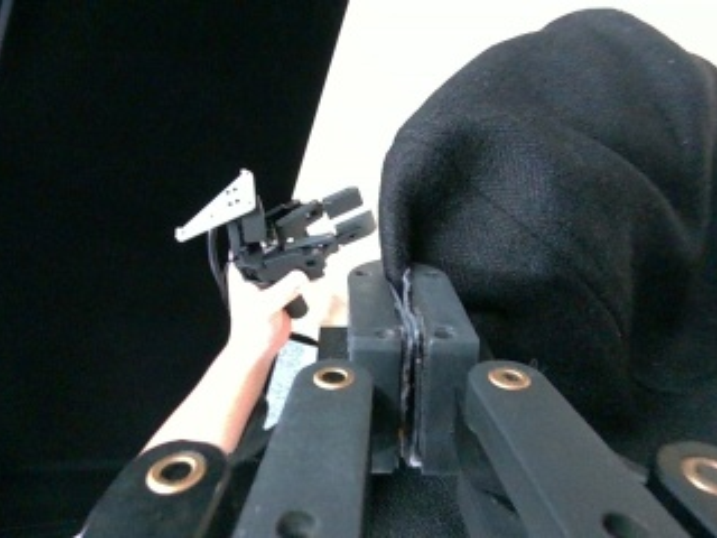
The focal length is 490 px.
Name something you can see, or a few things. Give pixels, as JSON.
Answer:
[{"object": "cloth", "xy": [617, 225]}]

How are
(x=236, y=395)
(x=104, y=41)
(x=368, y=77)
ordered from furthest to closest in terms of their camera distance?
(x=104, y=41), (x=368, y=77), (x=236, y=395)

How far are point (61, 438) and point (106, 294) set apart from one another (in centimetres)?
37.3

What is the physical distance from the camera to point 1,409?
1077 millimetres

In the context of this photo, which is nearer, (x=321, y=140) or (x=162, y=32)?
(x=321, y=140)

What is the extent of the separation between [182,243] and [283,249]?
88.1cm

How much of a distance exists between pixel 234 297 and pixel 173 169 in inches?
32.98

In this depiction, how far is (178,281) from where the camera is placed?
1247 millimetres

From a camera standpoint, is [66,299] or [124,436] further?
[124,436]

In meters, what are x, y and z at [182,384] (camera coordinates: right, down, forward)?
(-0.480, 0.315, 1.314)

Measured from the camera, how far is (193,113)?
1.185 meters

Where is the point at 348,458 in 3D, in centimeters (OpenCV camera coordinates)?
(-0.1, 2.2, 5.7)

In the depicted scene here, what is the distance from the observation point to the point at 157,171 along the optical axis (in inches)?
45.81

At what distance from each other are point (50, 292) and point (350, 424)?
1.235 metres

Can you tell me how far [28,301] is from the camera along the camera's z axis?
1.060m

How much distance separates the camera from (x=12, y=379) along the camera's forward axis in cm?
107.7

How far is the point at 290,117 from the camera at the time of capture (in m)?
1.338

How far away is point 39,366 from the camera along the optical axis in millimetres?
1103
